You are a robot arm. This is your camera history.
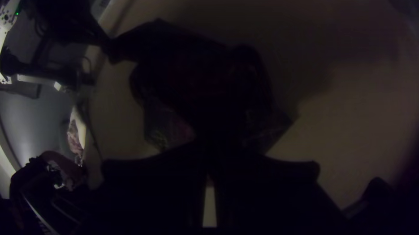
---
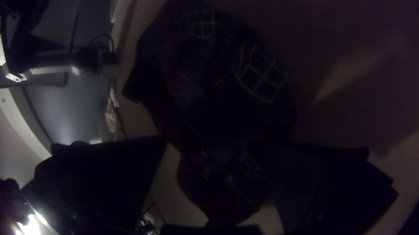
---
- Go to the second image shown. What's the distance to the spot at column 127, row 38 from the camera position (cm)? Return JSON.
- {"estimate_cm": 32.3}
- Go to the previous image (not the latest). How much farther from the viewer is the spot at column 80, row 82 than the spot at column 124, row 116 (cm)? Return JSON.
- {"estimate_cm": 4.9}
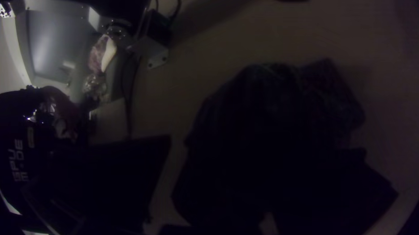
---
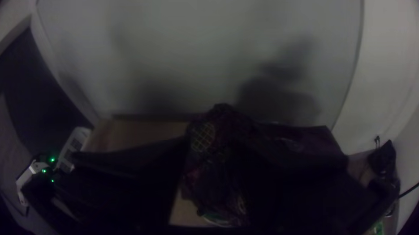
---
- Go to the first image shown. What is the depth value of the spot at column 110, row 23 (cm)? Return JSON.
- {"estimate_cm": 37.8}
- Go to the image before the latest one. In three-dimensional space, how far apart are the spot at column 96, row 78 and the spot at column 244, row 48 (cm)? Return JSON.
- {"estimate_cm": 183.8}
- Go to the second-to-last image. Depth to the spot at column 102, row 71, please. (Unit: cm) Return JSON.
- {"estimate_cm": 147.1}
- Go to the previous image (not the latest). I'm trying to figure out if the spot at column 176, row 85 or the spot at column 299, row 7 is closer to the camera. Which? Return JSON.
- {"estimate": "spot at column 299, row 7"}
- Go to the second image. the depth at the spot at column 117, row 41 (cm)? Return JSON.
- {"estimate_cm": 40.9}
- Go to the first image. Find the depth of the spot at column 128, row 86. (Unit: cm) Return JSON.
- {"estimate_cm": 29.8}
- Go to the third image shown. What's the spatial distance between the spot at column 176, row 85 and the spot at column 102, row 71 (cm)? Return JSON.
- {"estimate_cm": 183.3}
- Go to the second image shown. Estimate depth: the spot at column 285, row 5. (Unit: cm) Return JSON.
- {"estimate_cm": 8.1}
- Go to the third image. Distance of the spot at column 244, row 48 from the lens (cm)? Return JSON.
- {"estimate_cm": 17.4}
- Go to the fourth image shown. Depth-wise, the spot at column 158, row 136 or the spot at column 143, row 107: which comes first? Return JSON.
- {"estimate": "spot at column 158, row 136"}
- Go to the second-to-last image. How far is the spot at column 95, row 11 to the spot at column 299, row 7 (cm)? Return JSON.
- {"estimate_cm": 27.4}
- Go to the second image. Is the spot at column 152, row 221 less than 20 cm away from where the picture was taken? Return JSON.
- {"estimate": false}
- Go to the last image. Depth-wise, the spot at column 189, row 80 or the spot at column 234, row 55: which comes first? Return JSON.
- {"estimate": "spot at column 234, row 55"}
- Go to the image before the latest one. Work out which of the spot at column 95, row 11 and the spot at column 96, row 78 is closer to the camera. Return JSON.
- {"estimate": "spot at column 95, row 11"}
